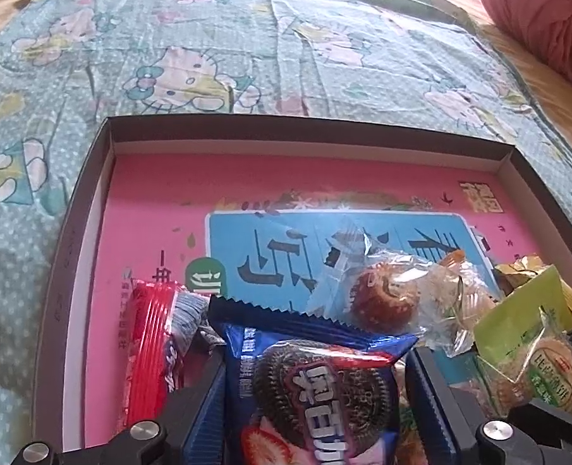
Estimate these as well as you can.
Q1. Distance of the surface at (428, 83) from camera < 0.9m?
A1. yes

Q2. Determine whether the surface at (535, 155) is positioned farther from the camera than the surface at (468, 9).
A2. no

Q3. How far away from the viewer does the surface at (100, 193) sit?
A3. 0.194m

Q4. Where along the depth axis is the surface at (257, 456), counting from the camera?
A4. 0.092m

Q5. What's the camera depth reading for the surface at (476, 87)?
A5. 0.409m

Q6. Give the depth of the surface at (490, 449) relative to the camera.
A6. 0.064m

